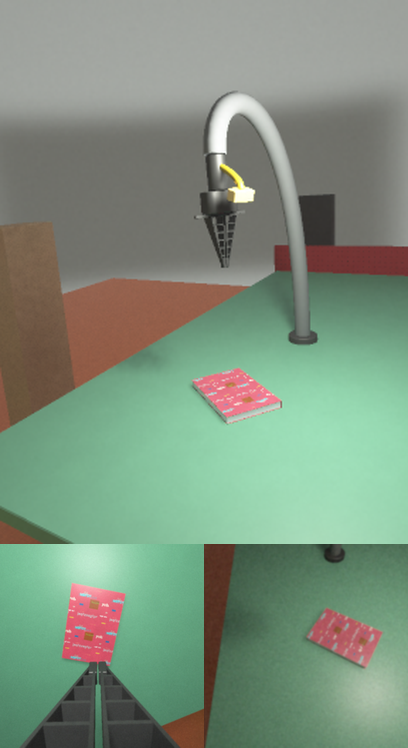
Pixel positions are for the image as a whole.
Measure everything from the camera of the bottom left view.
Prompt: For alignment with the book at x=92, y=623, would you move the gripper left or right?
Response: left

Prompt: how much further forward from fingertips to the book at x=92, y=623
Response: about 29.8 centimetres

